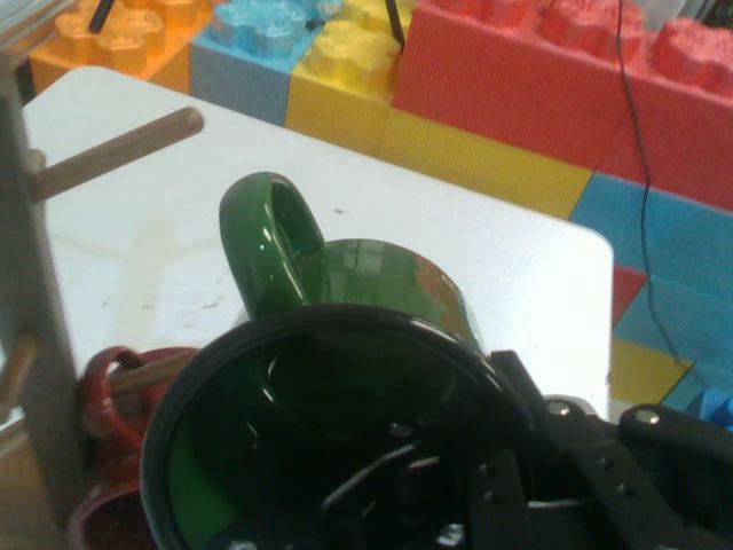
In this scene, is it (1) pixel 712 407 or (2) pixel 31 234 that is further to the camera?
(1) pixel 712 407

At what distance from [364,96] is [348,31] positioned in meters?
0.12

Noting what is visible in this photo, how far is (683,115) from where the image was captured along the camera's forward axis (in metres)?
0.88

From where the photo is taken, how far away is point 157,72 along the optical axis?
0.91 meters

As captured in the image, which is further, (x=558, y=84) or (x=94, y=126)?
(x=558, y=84)

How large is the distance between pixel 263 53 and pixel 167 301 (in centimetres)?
55.3

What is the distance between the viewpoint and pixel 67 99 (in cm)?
69.2

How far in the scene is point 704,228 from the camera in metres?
0.98

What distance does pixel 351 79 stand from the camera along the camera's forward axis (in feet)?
3.22

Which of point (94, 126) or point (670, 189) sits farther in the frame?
point (670, 189)

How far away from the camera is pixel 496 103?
3.039ft

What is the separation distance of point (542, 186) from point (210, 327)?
61.2 cm

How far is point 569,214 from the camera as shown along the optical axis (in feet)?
3.34

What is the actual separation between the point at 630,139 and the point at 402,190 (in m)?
0.39

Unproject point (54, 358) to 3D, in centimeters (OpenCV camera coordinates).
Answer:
(-12.7, 3.4, 28.4)

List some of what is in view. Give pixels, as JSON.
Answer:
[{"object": "green mug", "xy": [379, 288]}]

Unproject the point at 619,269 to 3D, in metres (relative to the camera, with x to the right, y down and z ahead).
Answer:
(0.384, -0.006, 1.064)

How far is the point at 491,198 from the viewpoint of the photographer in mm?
713
